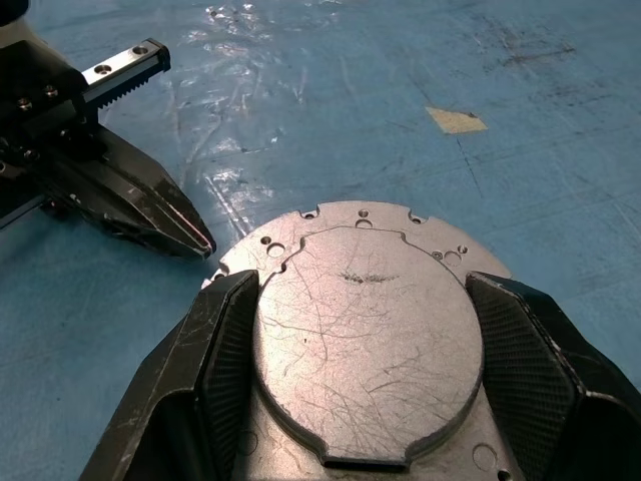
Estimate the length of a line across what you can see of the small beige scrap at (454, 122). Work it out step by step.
Actual span: about 2.8 cm
Edges: (434, 119), (487, 128)
Apparent span = sqrt((487 - 434)^2 + (128 - 119)^2) = 54 px
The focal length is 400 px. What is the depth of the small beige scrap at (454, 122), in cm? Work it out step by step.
Depth = focal length * actual span / apparent span = 400 * 2.8 / 54 = 20.7 cm
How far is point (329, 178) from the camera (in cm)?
19.1
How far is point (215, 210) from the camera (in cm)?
18.2
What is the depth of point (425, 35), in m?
0.271
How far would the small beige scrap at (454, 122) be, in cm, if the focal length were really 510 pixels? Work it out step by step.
Depth = focal length * actual span / apparent span = 510 * 2.8 / 54 = 26.4 cm
